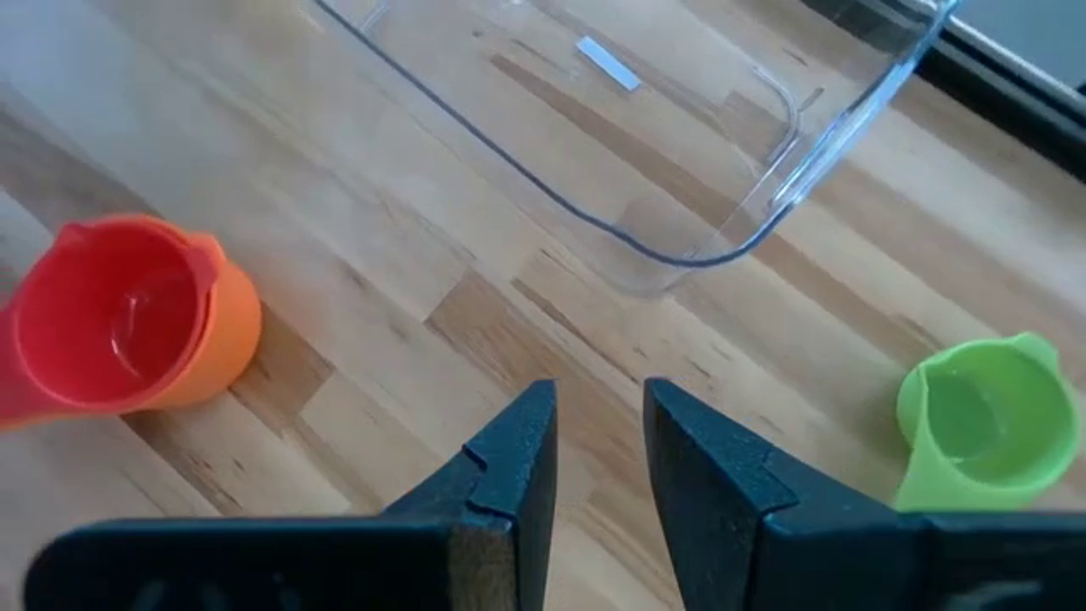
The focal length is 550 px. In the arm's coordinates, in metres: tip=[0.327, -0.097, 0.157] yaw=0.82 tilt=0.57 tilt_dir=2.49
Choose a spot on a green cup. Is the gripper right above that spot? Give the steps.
Green cup: pixel (986, 397)
Going straight down, the gripper lands at: (596, 413)
Gap right in the image: about 0.190 m
Gap up in the image: about 0.008 m
Image right, in the arm's axes = (cos(yaw), sin(yaw)) = (cos(0.82), sin(0.82)) = (0.682, 0.731)
Image up, in the arm's axes = (-sin(yaw), cos(yaw)) = (-0.731, 0.682)
Move = gap right * image right + gap up * image up = 0.190 * (0.682, 0.731) + 0.008 * (-0.731, 0.682) = (0.124, 0.144) m
Goal = tip + move = (0.327, -0.097) + (0.124, 0.144) = (0.451, 0.047) m
Length of the move = sqrt(0.124^2 + 0.144^2) = 0.190 m
Lined up (within 0.02 m)? 0.190 >= 0.02, so no
